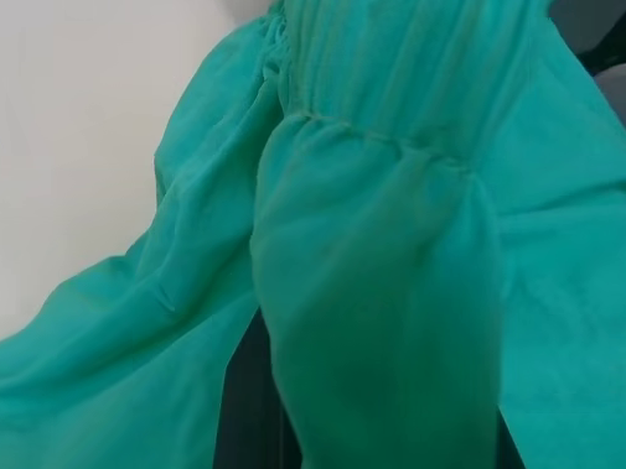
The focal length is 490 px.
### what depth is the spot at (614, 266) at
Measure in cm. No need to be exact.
approximately 11 cm

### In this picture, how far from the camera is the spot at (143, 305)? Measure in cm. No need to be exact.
approximately 11 cm

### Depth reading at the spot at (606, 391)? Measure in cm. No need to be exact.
approximately 10 cm

